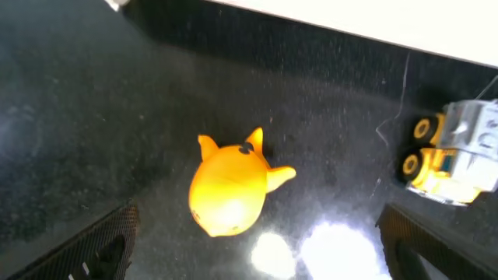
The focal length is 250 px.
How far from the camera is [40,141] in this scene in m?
0.340

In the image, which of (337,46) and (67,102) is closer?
(337,46)

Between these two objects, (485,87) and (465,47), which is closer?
(465,47)

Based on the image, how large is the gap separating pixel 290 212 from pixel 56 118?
1.100ft

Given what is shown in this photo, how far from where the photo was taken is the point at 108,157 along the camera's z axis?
328 millimetres

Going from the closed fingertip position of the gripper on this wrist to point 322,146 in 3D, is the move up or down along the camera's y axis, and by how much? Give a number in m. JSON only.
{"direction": "up", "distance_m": 0.030}

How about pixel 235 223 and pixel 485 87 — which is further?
pixel 485 87

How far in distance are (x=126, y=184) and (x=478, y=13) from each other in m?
0.399

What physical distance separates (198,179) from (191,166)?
132mm

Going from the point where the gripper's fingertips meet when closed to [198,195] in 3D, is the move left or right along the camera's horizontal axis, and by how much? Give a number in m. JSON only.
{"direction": "left", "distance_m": 0.033}

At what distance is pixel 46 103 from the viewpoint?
0.346m

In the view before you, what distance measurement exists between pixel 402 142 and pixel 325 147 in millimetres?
89

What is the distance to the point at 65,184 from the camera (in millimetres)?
330

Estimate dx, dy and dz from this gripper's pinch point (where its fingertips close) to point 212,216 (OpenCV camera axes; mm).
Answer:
(-22, 17, 81)

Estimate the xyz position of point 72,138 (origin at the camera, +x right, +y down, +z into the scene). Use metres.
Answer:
(-0.229, -0.003, 0.336)

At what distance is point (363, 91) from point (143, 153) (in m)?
0.287

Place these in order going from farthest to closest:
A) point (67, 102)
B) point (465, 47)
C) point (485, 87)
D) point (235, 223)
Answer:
1. point (67, 102)
2. point (485, 87)
3. point (465, 47)
4. point (235, 223)

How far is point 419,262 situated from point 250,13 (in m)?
0.328

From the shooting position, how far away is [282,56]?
12.53 inches

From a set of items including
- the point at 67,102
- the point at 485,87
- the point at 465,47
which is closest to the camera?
the point at 465,47

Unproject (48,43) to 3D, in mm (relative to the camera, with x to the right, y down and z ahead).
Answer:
(-277, -138, 355)

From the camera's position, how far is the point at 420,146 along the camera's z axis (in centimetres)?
28.4

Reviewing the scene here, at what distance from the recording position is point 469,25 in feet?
0.686

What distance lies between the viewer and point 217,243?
30.4cm

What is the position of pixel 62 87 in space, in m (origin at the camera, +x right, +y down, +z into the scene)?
(-0.250, -0.074, 0.346)

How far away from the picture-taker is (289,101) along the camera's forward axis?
312mm

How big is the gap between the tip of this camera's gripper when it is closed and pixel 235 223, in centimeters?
8.6
